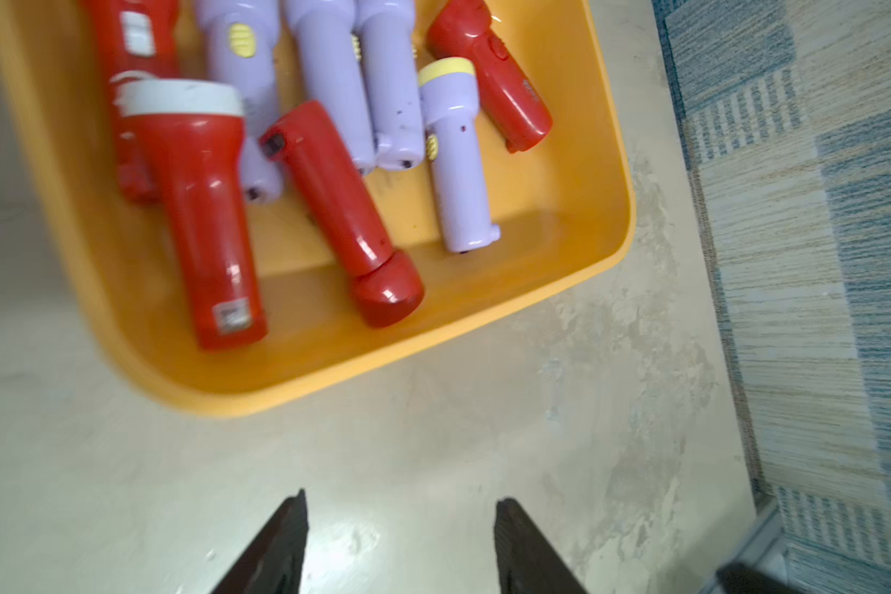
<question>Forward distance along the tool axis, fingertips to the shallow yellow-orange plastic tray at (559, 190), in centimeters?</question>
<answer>Approximately 27.8cm</answer>
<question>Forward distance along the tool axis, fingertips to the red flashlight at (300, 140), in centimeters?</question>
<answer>Approximately 13.8cm</answer>
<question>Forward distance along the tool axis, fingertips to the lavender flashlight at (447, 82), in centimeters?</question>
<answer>Approximately 21.4cm</answer>
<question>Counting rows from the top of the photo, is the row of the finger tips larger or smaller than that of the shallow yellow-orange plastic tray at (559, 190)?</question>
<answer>Larger</answer>
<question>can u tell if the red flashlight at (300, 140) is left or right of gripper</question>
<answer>Left</answer>
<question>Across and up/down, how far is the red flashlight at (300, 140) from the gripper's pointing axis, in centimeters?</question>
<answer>5.3cm left, then 7.9cm up</answer>
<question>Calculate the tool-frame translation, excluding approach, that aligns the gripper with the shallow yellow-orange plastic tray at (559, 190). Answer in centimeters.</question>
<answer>13.9cm right, then 3.4cm up</answer>
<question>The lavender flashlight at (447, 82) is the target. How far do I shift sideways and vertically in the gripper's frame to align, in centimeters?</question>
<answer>2.7cm right, then 10.8cm up</answer>
